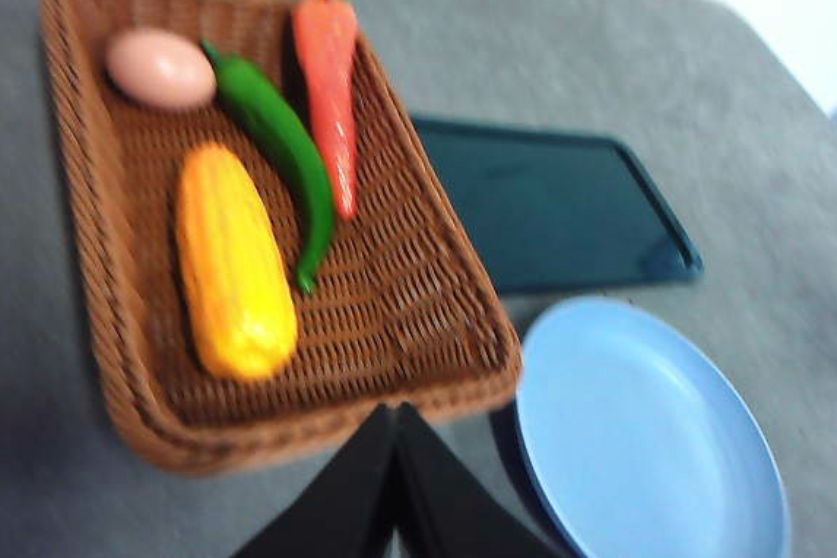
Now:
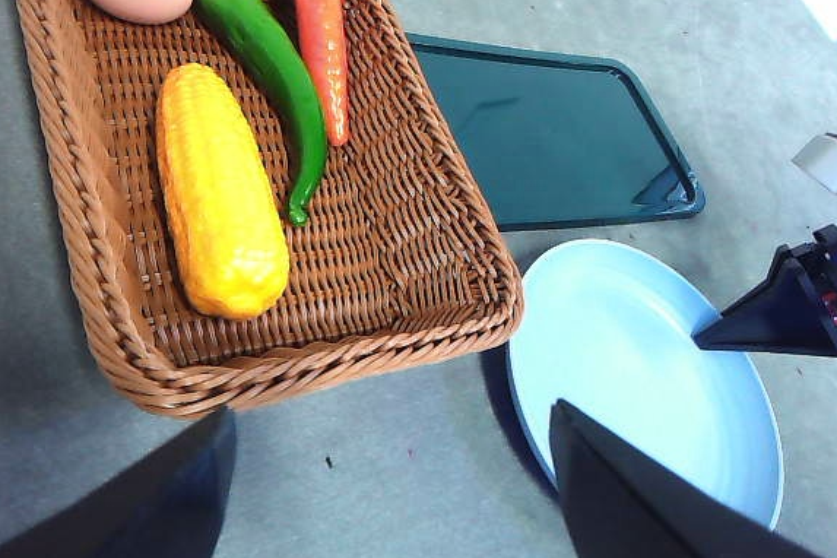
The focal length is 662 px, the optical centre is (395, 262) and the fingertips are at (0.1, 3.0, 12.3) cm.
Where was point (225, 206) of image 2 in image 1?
[238, 277]
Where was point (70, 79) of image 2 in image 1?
[100, 163]
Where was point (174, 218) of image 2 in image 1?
[190, 288]
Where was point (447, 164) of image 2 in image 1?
[448, 234]
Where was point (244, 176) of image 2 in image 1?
[257, 248]
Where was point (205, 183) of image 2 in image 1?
[220, 256]
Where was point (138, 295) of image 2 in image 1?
[153, 359]
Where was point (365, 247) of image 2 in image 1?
[370, 312]
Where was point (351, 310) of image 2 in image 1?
[356, 373]
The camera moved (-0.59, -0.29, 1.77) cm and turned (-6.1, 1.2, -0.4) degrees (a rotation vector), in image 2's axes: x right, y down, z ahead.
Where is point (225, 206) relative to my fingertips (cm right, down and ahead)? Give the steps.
In image 1: (238, 277)
Lens distortion: small
Corrected for the turn = (238, 277) rotated by (6.1, -1.2, 0.4) degrees = (223, 205)
Parallax in x = 223 - 225 = -2 px, too small to triangulate
Depth ≈ 28.6 cm
Right of the camera = (x - centre x) · depth / focal length = (225 - 395) · 28.6 / 662 = -7.3 cm
Down from the camera = (y - centre y) · depth / focal length = (206 - 262) · 28.6 / 662 = -2.4 cm
Offset = (right, down, depth) - fingertips = (-7.3, -2.4, 28.6) - (0.1, 3.0, 12.3) = (-7.4, -5.4, 16.3) cm
Between the fingers? no
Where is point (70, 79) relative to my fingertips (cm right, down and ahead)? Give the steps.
In image 1: (100, 163)
Lens distortion: small
Corrected for the turn = (100, 163) rotated by (6.1, -1.2, 0.4) degrees = (77, 86)
Parallax in x = 77 - 70 = 7 px, too small to triangulate
Depth ≈ 28.8 cm
Right of the camera ≈ -14.0 cm
Down from the camera ≈ -7.9 cm
Offset = (right, down, depth) - fingertips = (-14.0, -7.9, 28.8) - (0.1, 3.0, 12.3) = (-14.1, -10.9, 16.5) cm
Between the fingers? no
